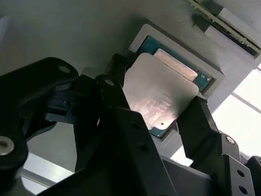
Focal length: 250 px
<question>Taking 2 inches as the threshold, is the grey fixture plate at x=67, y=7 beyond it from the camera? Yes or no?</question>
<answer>Yes</answer>
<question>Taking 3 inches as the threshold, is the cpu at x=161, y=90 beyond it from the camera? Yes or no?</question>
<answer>Yes</answer>
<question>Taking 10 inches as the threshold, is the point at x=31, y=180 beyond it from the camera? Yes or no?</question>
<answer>No</answer>
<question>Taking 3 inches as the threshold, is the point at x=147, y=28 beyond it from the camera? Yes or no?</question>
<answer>Yes</answer>
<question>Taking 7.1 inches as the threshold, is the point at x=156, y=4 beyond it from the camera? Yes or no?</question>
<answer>No</answer>
